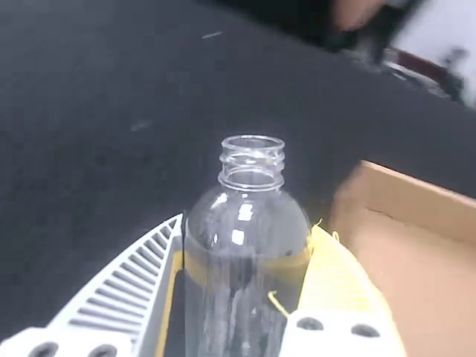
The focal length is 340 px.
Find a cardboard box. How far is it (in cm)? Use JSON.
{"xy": [416, 230], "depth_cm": 30.4}
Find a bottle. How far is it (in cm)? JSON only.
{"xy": [248, 246], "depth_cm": 10.5}
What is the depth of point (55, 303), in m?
0.231
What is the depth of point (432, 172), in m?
0.353
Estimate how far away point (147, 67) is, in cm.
37.4
